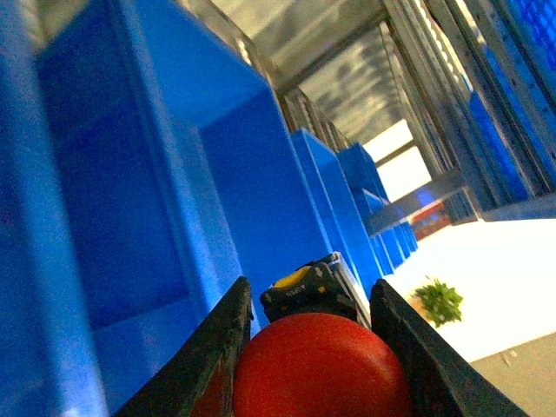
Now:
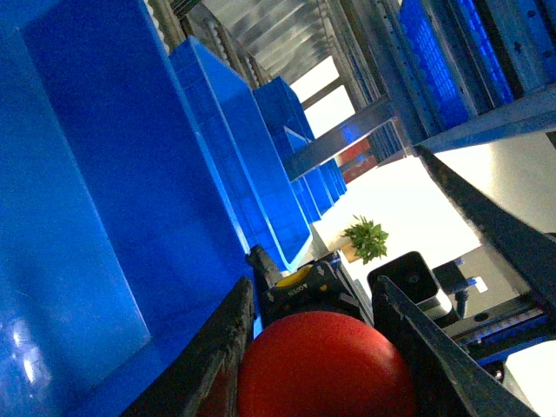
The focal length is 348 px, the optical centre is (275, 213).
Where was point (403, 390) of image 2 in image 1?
on the gripper
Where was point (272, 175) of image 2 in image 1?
[352, 230]
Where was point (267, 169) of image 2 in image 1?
[347, 226]
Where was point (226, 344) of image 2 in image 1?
on the gripper
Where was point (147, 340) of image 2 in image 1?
hidden
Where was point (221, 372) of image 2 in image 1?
on the gripper
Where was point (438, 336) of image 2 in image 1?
on the gripper
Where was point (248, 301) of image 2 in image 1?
on the gripper
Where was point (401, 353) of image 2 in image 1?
on the gripper
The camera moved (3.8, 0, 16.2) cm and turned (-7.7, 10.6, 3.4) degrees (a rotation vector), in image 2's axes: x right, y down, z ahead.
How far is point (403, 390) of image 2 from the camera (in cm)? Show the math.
Match in image 1: it moves with the camera, so can't triangulate
Depth: about 7.2 cm
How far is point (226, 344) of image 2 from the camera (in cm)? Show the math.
Match in image 1: it moves with the camera, so can't triangulate
Depth: about 7.3 cm
